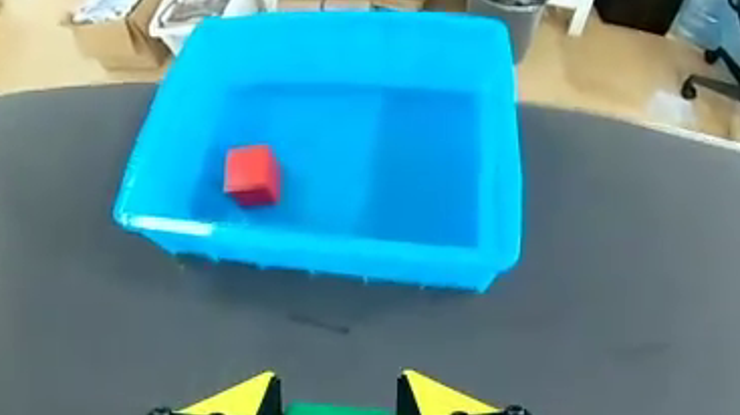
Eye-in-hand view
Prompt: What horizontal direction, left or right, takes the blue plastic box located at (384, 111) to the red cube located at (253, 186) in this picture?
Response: Left

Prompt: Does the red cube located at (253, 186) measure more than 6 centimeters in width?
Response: No

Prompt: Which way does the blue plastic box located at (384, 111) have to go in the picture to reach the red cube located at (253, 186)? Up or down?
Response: Down

